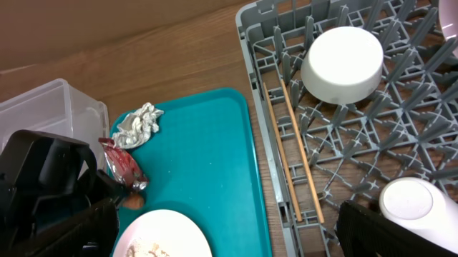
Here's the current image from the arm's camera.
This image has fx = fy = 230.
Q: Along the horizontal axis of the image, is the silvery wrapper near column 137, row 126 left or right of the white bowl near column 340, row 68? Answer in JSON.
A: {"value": "left"}
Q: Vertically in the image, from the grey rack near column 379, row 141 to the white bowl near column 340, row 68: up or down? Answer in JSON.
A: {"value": "up"}
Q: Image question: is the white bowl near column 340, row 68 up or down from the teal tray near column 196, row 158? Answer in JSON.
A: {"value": "up"}
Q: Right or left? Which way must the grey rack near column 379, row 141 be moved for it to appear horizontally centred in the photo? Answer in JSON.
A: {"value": "left"}
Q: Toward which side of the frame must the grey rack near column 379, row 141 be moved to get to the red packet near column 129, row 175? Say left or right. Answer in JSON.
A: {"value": "left"}
